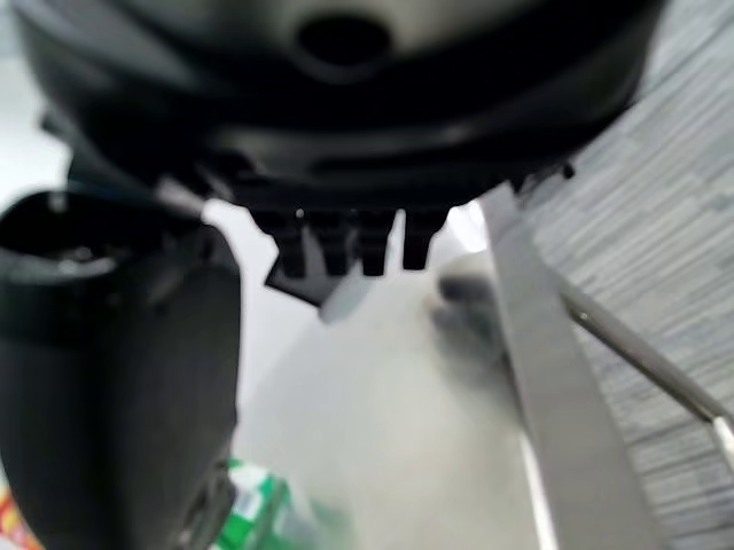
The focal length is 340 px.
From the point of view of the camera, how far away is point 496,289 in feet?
0.547

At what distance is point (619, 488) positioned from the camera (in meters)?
0.096

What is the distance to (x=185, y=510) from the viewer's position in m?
0.076

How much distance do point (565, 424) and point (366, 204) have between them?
9.5 centimetres

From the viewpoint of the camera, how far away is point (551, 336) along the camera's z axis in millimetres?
145

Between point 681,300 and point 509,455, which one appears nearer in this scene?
point 509,455

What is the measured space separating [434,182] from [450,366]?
11.3cm

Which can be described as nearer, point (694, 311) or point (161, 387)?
point (161, 387)

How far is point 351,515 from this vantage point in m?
0.171

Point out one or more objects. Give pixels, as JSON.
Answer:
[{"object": "green can", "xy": [254, 513]}]

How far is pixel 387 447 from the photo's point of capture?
0.580 ft

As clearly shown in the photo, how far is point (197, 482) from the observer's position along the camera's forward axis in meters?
0.078

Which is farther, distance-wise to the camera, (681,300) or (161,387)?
(681,300)

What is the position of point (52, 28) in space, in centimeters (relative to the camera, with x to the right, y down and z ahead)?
(-3.9, -3.2, 4.2)

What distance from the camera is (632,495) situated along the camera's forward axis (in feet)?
0.308

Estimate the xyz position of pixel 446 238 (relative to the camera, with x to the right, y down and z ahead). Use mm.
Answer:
(66, -39, 280)

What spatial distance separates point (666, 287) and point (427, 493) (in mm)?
1252
